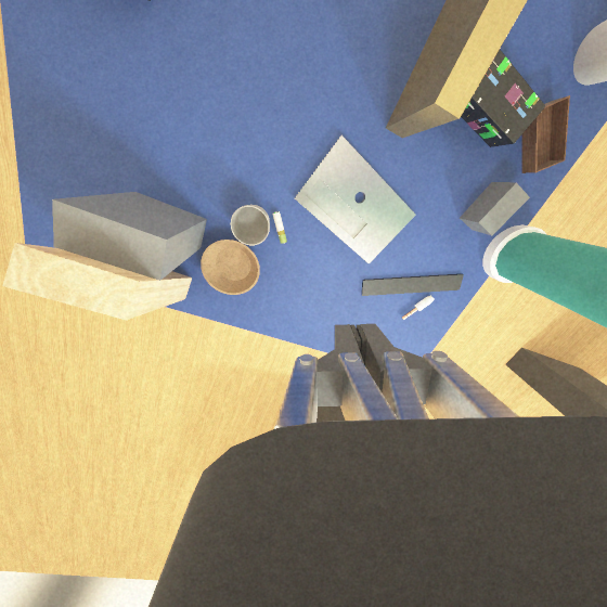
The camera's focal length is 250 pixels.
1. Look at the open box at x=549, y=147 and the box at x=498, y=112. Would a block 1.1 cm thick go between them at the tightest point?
no
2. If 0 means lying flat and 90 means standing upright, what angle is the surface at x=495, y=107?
about 0°
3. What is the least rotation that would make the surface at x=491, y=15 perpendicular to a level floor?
about 90°
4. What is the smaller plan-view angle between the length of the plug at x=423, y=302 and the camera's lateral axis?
about 42°
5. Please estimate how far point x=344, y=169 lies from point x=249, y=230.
about 15.4 cm
